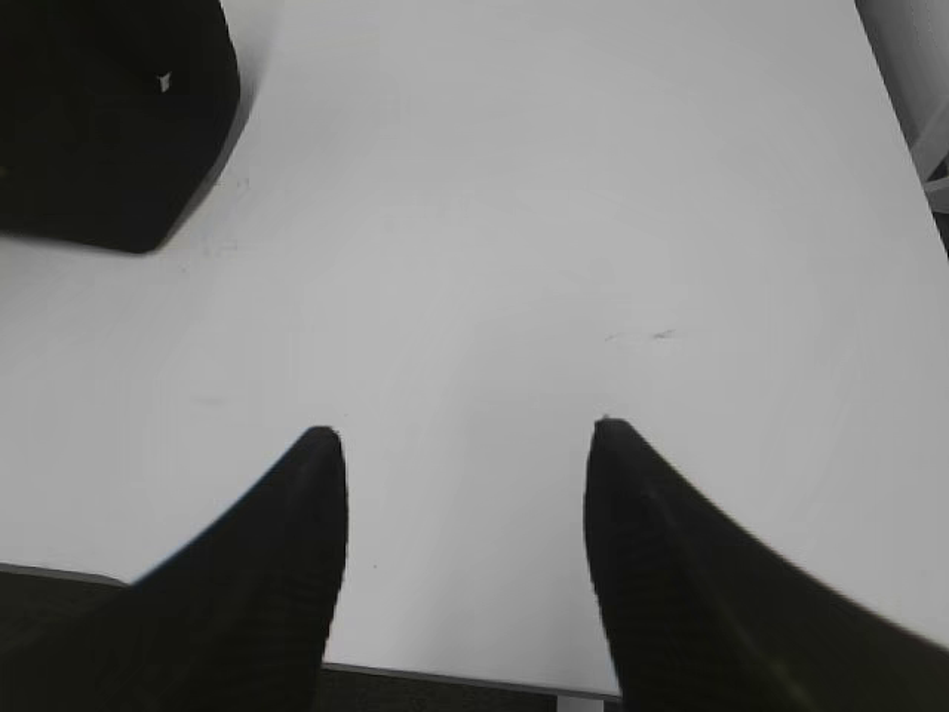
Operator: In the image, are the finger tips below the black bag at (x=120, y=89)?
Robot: yes
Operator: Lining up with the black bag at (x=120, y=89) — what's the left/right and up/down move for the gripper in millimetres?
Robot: left 155 mm; up 34 mm
